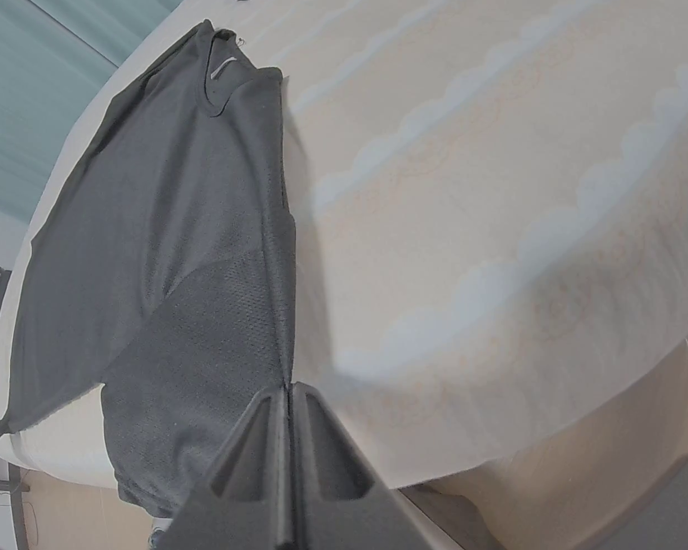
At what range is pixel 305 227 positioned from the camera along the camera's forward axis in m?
0.13

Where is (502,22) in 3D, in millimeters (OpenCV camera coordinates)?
(97, -134, 119)

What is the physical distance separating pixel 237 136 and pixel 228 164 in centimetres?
2.0

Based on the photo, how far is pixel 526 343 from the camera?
0.09 m

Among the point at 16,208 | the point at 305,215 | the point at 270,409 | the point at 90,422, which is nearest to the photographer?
the point at 270,409

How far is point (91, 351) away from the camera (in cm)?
17.3

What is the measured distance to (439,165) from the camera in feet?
0.38

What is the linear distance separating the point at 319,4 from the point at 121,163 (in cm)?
28.1

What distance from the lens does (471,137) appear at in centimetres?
11.1

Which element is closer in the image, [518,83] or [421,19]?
[518,83]

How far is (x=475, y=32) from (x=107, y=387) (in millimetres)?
313

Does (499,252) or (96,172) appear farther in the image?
(96,172)

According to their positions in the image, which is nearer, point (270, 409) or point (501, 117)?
point (270, 409)

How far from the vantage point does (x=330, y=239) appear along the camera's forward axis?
124 mm

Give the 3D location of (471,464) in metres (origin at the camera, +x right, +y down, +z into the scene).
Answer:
(0.047, 0.067, 0.093)

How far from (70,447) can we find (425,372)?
0.992 feet

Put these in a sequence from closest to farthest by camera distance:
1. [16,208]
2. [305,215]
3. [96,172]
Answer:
[305,215] < [96,172] < [16,208]

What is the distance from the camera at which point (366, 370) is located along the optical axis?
0.10 meters

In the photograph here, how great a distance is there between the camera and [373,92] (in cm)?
14.2

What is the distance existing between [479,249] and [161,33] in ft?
3.45

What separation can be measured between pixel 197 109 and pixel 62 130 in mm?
1931

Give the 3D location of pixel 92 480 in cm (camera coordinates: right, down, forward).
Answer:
(-18.8, 17.6, 14.9)

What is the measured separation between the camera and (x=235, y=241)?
0.14 m
